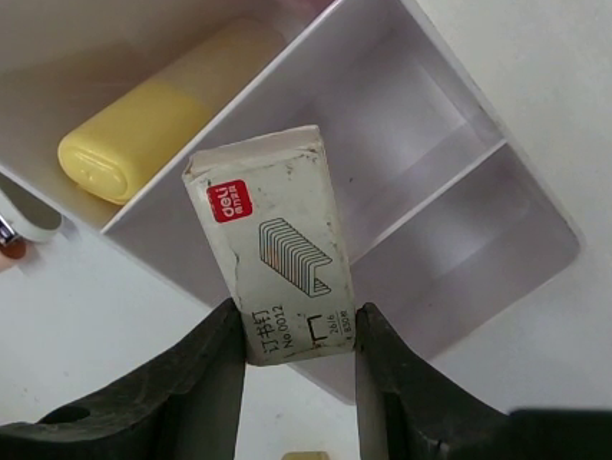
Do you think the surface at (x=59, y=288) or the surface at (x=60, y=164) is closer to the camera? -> The surface at (x=60, y=164) is the nearer one.
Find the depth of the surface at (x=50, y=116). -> I'd say 15.0 centimeters.
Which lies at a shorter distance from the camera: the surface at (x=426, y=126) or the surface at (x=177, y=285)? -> The closer one is the surface at (x=177, y=285).
